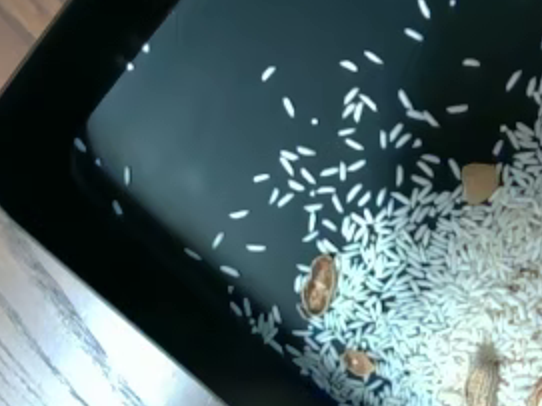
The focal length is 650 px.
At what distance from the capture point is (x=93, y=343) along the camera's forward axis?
0.242 meters

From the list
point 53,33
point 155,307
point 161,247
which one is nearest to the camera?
point 53,33

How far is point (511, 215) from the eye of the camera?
0.212 metres

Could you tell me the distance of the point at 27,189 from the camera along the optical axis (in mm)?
208

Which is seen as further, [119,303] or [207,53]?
[207,53]

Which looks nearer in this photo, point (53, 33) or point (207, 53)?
point (53, 33)

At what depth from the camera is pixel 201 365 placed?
0.651 ft

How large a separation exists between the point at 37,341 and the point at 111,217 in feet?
0.191

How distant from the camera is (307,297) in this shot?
0.225 m

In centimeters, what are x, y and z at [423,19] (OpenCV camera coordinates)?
(4.9, -5.9, 21.2)

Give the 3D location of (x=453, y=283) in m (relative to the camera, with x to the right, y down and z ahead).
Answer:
(0.062, 0.027, 0.216)

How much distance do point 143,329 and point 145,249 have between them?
43 millimetres

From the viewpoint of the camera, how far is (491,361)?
0.215 m

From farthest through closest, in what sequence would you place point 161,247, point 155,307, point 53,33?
point 161,247, point 155,307, point 53,33

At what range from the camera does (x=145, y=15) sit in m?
0.217

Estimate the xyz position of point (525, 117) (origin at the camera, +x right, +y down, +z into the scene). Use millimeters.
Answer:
(83, -28, 210)

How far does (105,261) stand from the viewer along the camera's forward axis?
21.1cm

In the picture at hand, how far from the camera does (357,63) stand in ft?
0.709

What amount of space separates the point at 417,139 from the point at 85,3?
109 millimetres

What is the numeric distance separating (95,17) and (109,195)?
0.063 metres

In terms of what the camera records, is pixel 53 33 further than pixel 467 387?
No

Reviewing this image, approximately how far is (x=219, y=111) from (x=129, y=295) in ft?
0.224

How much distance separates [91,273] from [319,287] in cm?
7.6
